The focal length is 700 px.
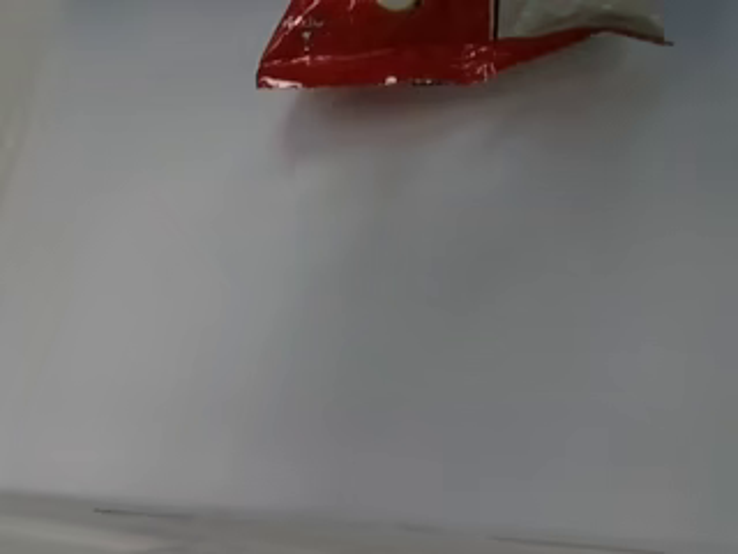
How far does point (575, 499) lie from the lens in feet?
0.59

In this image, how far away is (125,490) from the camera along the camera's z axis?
21.2 centimetres

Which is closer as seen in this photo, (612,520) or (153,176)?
(612,520)

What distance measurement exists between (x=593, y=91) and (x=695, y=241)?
0.185 feet

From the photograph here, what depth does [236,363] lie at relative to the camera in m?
0.22

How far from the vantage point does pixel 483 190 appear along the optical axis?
8.48 inches

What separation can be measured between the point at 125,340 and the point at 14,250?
6.1 cm

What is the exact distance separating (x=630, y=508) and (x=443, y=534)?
0.05 meters

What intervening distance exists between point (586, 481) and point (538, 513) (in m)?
0.01

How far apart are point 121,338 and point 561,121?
157mm

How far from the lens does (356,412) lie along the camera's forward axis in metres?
0.20

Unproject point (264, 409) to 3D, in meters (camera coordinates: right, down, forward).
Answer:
(-0.032, 0.040, 0.210)

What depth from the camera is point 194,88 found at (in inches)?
10.14

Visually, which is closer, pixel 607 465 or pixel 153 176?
pixel 607 465

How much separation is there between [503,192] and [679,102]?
5.7 cm

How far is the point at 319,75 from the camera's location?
0.707ft

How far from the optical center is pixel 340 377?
8.16 inches

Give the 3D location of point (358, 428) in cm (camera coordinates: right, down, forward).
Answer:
(-0.4, 4.3, 20.0)

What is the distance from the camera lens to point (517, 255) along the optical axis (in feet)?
0.68

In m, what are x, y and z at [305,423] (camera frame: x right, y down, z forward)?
(-0.020, 0.043, 0.205)
